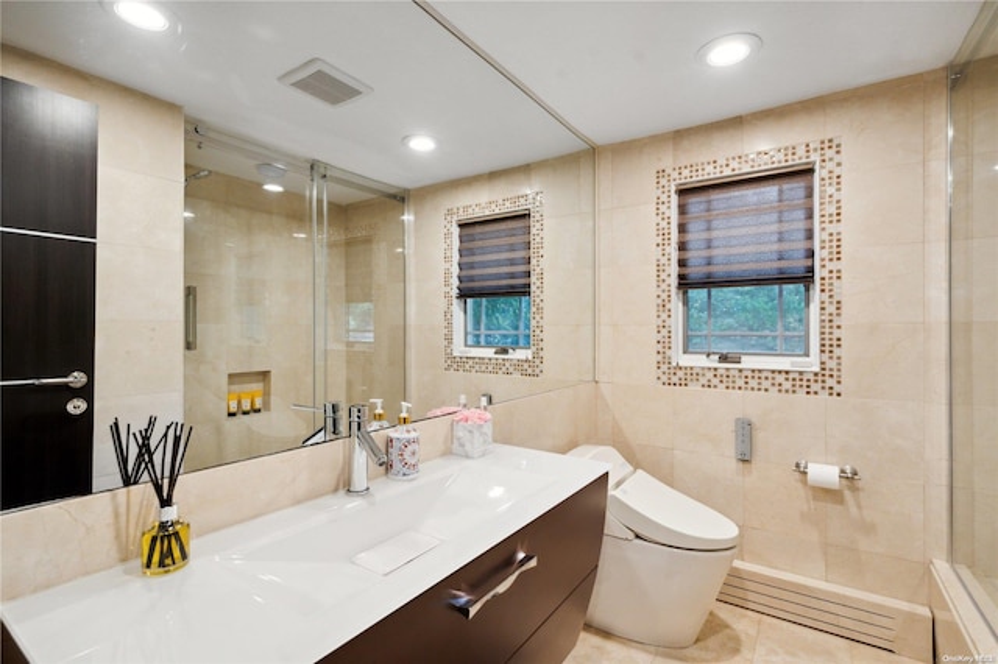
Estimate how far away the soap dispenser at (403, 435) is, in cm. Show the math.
Edges: (403, 401), (403, 478)
Real span ≈ 21.9 cm
Span in pixels = 478 − 401 = 77 px
Focal length ≈ 480 px
Distance = focal length × real span ÷ span in pixels = 480 × 21.9 ÷ 77 = 136.5 cm
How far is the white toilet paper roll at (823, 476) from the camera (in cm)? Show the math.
Edges: (806, 476), (840, 476)
Real span ≈ 13.6 cm
Span in pixels = 840 − 806 = 34 px
Distance = focal length × real span ÷ span in pixels = 480 × 13.6 ÷ 34 = 192.0 cm
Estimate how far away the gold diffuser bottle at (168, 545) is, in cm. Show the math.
Edges: (164, 506), (164, 574)
Real span ≈ 11.8 cm
Span in pixels = 574 − 506 = 68 px
Distance = focal length × real span ÷ span in pixels = 480 × 11.8 ÷ 68 = 83.3 cm
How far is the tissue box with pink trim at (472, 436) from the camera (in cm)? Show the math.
Edges: (472, 408), (472, 458)
Real span ≈ 16.7 cm
Span in pixels = 458 − 408 = 50 px
Distance = focal length × real span ÷ span in pixels = 480 × 16.7 ÷ 50 = 160.3 cm
